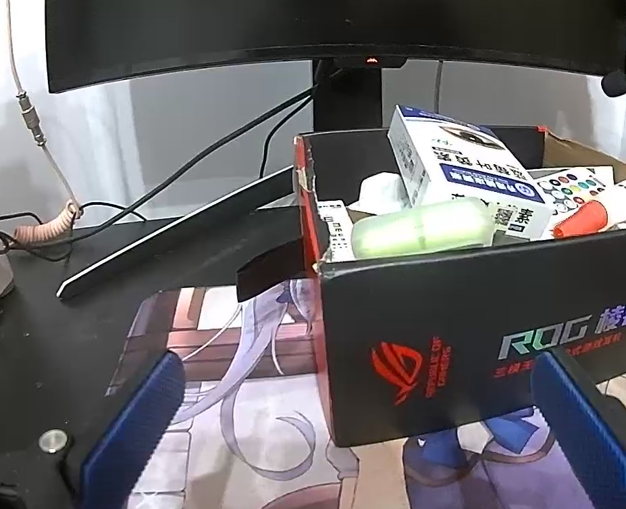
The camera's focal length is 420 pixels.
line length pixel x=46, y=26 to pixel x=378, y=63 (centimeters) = 32
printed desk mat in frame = Yes.
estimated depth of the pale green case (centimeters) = 14
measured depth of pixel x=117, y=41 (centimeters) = 30
